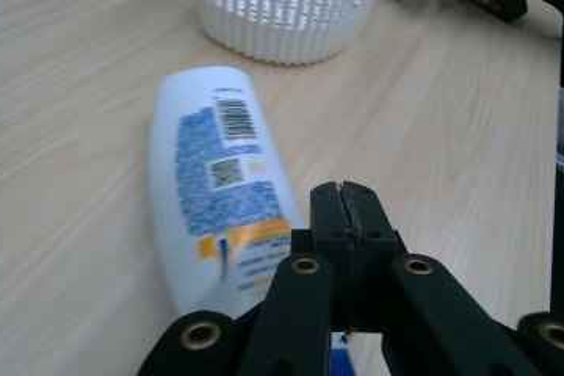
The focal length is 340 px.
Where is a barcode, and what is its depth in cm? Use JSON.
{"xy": [232, 108], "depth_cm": 16.1}
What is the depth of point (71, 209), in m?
0.157
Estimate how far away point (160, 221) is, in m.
0.140
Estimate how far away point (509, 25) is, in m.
0.363
